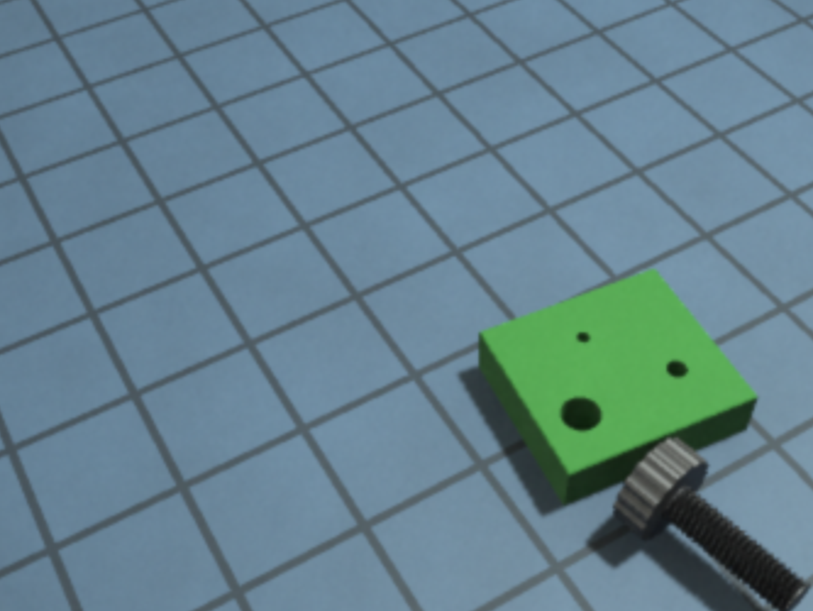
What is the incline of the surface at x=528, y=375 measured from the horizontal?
0 degrees.
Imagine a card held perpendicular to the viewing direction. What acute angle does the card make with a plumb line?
49 degrees.
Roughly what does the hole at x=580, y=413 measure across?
1.2 cm.
